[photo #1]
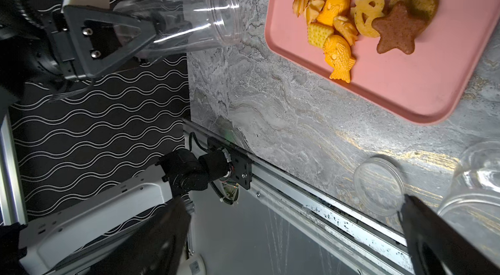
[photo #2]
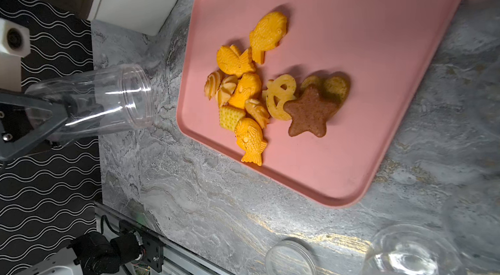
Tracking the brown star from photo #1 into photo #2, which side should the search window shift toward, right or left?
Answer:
left
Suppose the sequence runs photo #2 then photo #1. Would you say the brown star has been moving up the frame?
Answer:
yes
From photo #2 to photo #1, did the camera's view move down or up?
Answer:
down
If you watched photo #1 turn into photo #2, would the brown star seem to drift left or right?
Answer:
left
